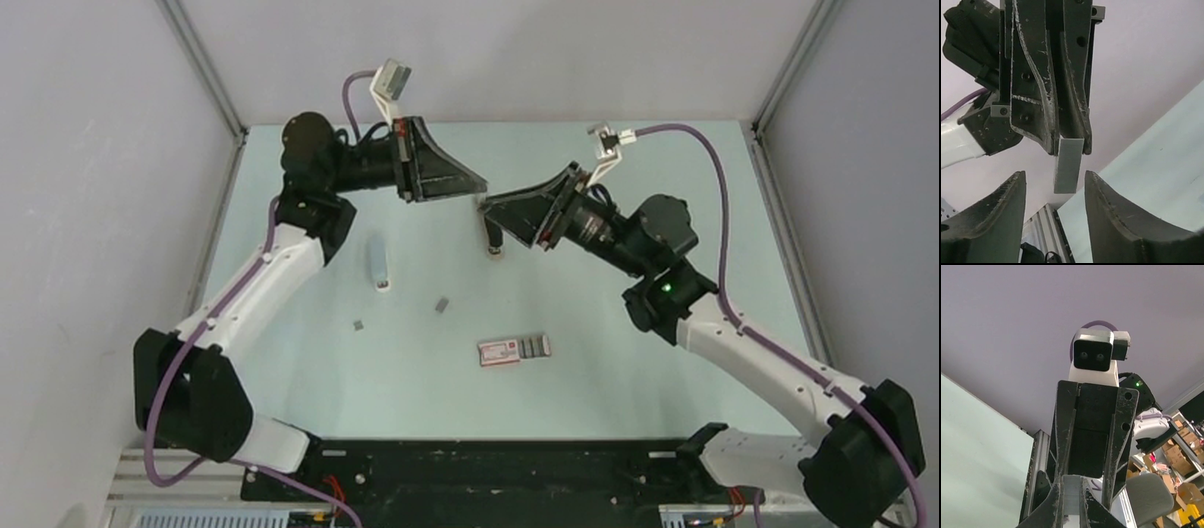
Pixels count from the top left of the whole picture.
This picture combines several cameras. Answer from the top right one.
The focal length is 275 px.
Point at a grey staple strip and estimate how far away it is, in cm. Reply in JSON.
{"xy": [1067, 168], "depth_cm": 15.5}
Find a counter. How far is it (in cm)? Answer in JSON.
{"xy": [1179, 140], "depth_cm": 64.8}
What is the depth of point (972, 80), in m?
0.654
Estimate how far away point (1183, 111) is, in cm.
70.9
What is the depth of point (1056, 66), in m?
0.186
